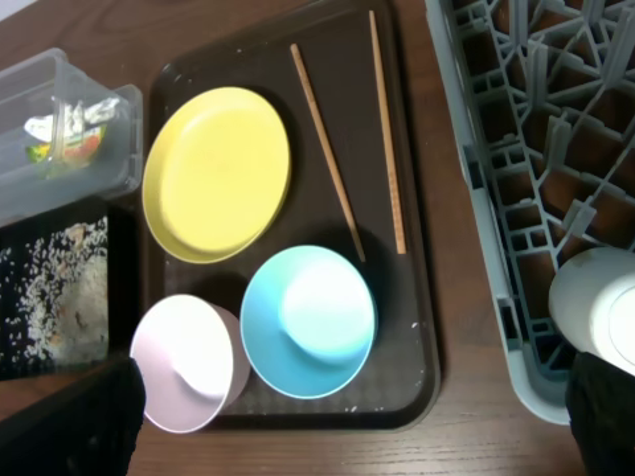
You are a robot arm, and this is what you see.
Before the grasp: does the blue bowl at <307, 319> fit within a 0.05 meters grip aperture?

no

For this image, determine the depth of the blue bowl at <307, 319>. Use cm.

That's 38.3 centimeters.

